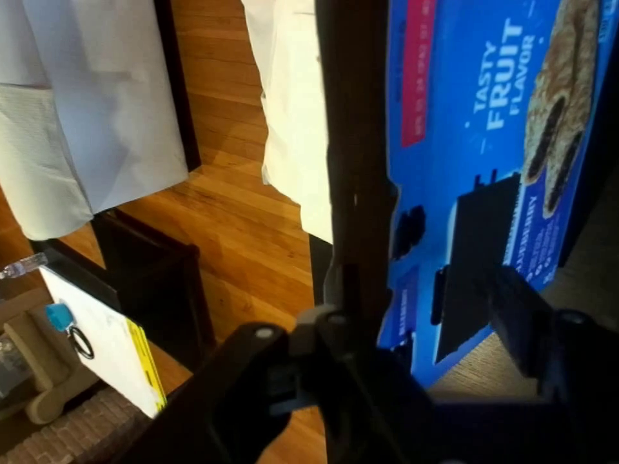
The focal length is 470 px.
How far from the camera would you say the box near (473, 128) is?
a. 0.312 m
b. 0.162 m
b. 0.162 m
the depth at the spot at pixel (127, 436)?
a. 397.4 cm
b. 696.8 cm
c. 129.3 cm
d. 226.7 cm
a. 397.4 cm
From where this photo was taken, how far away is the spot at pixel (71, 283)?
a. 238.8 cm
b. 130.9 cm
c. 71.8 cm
a. 238.8 cm
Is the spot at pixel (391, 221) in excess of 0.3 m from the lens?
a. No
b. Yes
a. No
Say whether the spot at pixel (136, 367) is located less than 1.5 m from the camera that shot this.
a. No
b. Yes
a. No
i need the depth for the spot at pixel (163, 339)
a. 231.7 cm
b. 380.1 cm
a. 231.7 cm
